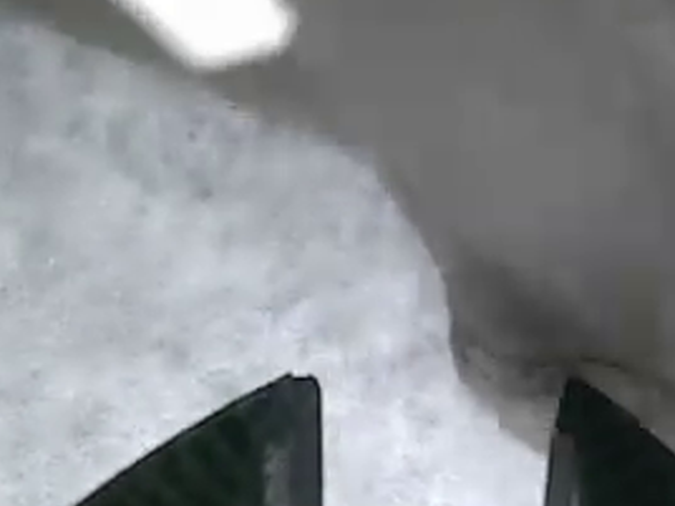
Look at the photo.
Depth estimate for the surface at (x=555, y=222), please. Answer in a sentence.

It's 13.0 cm away.

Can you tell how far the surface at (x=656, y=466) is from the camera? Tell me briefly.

Maybe 11.3 cm.

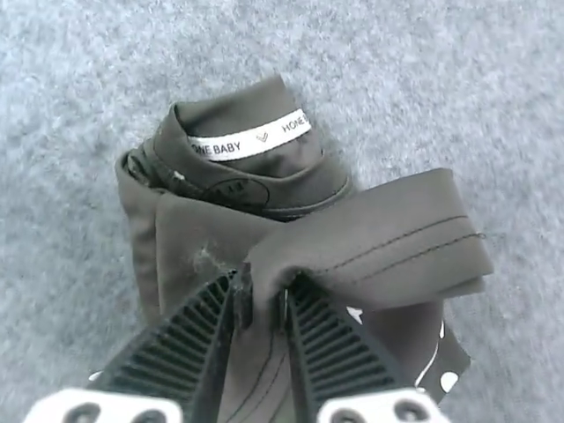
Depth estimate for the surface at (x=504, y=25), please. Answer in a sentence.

It's 20.3 cm away.

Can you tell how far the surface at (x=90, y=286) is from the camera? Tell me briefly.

Maybe 18.8 cm.

